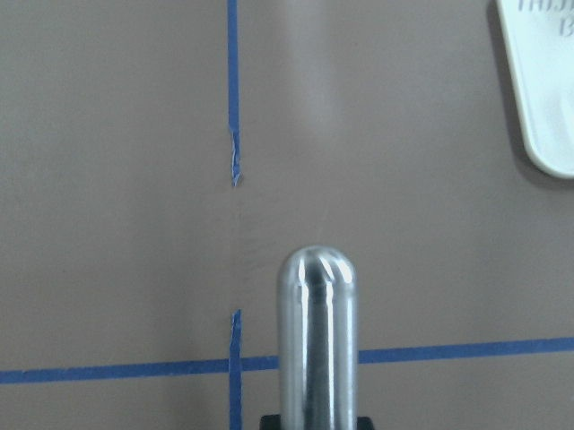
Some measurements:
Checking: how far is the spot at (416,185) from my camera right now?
Roughly 36.1 cm
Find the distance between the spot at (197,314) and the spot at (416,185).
Roughly 21.3 cm
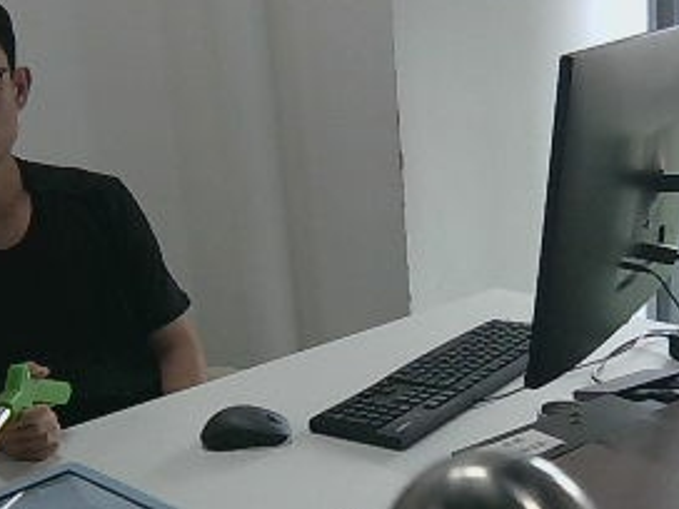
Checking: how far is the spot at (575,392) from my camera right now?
Roughly 137.4 cm
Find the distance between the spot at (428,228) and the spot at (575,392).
Roughly 129.5 cm
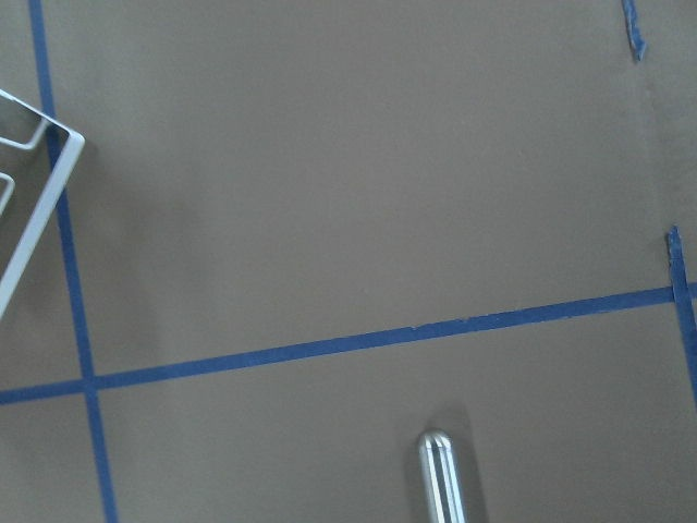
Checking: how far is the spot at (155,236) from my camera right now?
Roughly 35.7 cm
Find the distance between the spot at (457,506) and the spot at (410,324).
Roughly 12.0 cm
